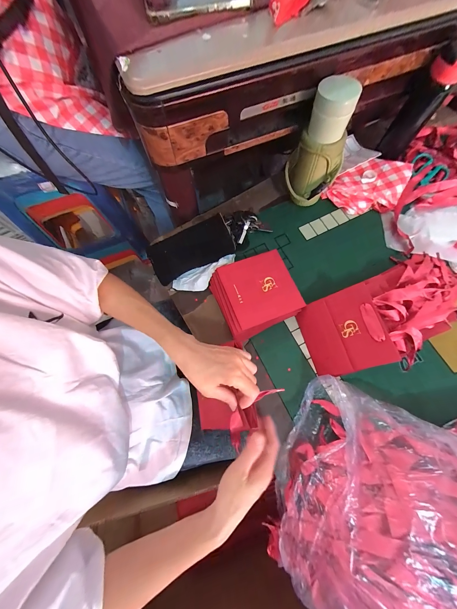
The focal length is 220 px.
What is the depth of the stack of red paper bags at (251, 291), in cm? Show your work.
Edges: (220, 309), (289, 274)
True span ≈ 16.4 cm
Span in pixels = sqrt((289 - 220)^2 + (309 - 274)^2) = 77 px
Depth = focal length * true span / span in pixels = 220 * 16.4 / 77 = 46.9 cm
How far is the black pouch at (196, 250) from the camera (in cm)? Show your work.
Edges: (152, 268), (229, 231)
True span ≈ 19.3 cm
Span in pixels = sqrt((229 - 152)^2 + (268 - 231)^2) = 85 px
Depth = focal length * true span / span in pixels = 220 * 19.3 / 85 = 50.0 cm
